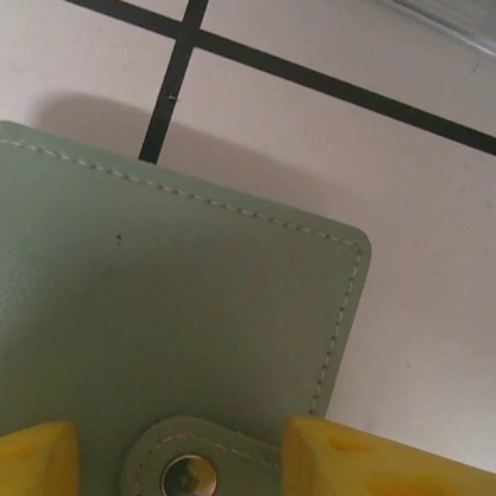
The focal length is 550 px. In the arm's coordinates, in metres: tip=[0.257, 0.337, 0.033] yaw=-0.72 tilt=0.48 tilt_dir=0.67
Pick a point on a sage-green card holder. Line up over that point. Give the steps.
Sage-green card holder: pixel (129, 297)
Going straight down, the gripper lands at: (179, 450)
Gap right in the picture ≈ -0.007 m
Gap up in the picture ≈ 0.027 m
Picture right, in the arm's axes = (cos(yaw), sin(yaw)) = (cos(-0.72), sin(-0.72)) = (0.752, -0.659)
Picture up, in the arm's axes = (-sin(yaw), cos(yaw)) = (0.659, 0.752)
Move = gap right × picture right + gap up × picture up = -0.007 × (0.752, -0.659) + 0.027 × (0.659, 0.752) = (0.013, 0.025) m
Target = tip + move = (0.257, 0.337) + (0.013, 0.025) = (0.270, 0.362) m
Length of the move = √(0.013² + 0.025²) = 0.028 m
Already lined up (within 0.02 m)? 0.028 ≥ 0.02, so no
